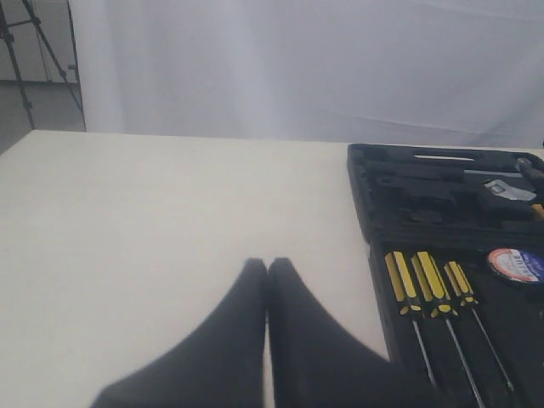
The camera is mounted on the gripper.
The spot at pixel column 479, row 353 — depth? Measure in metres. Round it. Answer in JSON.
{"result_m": 0.32}
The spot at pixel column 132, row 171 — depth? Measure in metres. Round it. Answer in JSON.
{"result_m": 0.57}
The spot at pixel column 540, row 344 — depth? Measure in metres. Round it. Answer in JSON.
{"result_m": 0.33}
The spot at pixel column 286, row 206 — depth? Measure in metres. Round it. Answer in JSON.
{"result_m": 0.52}
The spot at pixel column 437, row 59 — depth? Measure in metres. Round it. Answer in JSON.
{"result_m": 0.96}
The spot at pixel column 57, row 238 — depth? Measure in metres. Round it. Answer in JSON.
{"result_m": 0.44}
